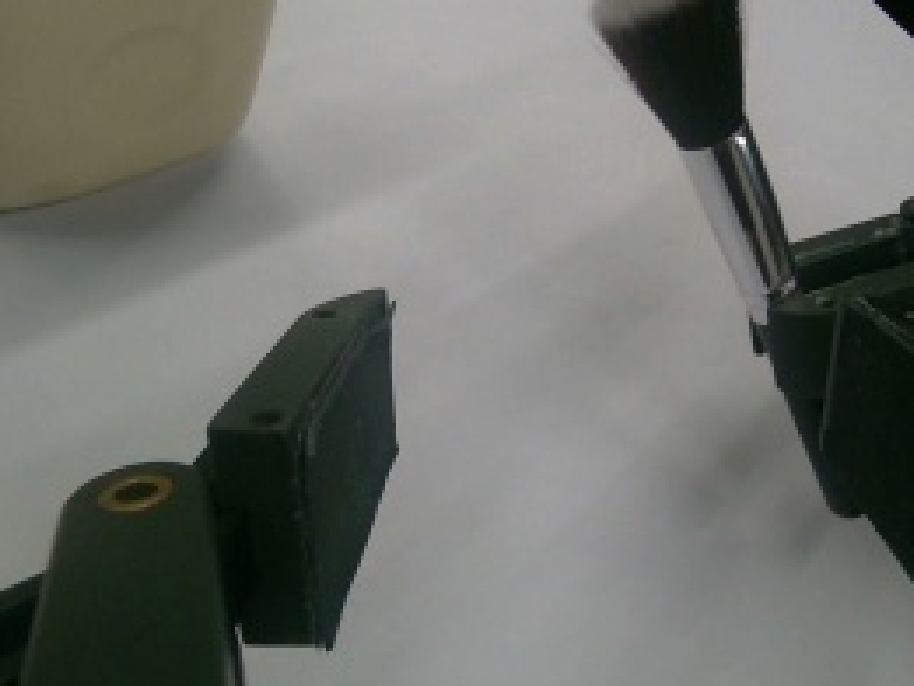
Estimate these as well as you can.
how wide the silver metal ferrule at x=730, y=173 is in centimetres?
1.2 centimeters, roughly.
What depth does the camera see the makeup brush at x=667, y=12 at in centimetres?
Close to 12.7 centimeters.
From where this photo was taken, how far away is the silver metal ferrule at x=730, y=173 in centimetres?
About 14.4 centimeters from the camera.
